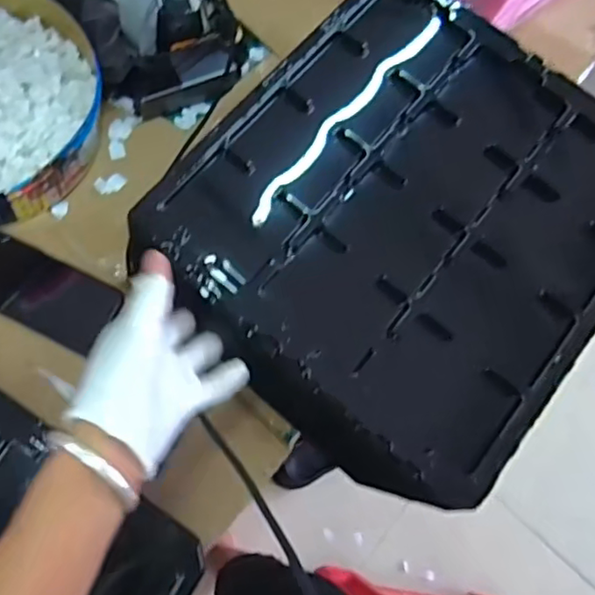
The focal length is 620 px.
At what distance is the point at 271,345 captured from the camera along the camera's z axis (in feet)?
1.633

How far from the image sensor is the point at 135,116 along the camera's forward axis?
2.330 ft

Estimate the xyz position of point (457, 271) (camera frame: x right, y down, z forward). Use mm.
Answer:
(124, -28, 541)

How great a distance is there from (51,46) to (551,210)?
1.897 feet

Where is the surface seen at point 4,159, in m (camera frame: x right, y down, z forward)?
(-0.328, -0.155, 0.626)

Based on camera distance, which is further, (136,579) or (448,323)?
(136,579)

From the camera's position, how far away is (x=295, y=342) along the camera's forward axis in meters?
0.499

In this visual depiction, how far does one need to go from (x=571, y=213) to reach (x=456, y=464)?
0.235 m

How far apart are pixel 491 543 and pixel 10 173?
4.673 ft

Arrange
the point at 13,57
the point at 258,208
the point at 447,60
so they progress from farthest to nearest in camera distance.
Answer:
the point at 13,57
the point at 447,60
the point at 258,208

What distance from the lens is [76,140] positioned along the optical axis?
2.083ft

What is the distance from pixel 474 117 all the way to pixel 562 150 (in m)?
0.076

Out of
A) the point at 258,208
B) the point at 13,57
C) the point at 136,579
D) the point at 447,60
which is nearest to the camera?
the point at 258,208

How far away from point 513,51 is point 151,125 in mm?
398

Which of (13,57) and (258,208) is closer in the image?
(258,208)

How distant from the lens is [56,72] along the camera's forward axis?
675 millimetres

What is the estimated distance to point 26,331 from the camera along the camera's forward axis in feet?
2.079

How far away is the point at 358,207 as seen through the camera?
53.5 cm

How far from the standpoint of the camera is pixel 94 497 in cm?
34.6

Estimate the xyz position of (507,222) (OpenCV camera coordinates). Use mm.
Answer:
(169, -70, 558)

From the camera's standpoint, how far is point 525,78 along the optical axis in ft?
1.926

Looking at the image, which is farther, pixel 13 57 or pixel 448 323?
pixel 13 57

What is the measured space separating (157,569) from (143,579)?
0.019 meters
